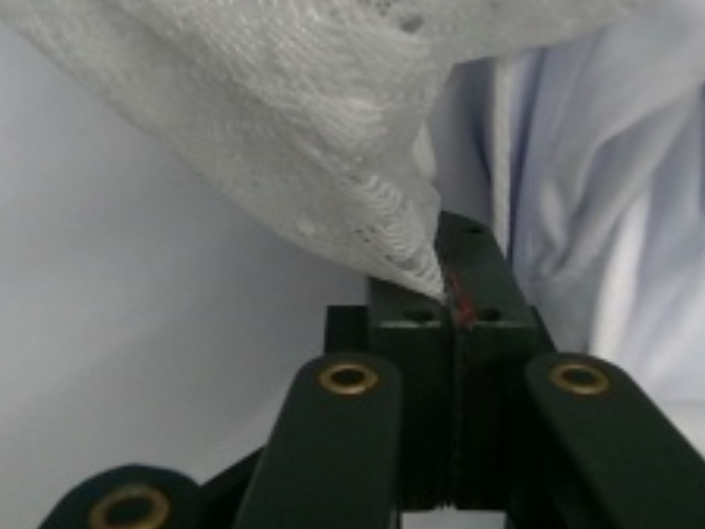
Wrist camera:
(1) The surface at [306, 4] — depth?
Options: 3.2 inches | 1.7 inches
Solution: 3.2 inches
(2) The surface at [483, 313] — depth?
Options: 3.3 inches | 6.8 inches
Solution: 3.3 inches
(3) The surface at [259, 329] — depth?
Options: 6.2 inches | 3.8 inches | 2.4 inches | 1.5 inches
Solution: 6.2 inches
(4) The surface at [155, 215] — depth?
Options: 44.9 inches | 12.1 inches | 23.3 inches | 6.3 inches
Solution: 6.3 inches
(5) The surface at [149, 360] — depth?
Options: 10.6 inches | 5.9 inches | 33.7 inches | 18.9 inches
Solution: 5.9 inches
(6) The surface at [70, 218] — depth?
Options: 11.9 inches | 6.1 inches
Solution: 6.1 inches
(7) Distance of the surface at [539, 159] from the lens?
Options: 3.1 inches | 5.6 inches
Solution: 5.6 inches
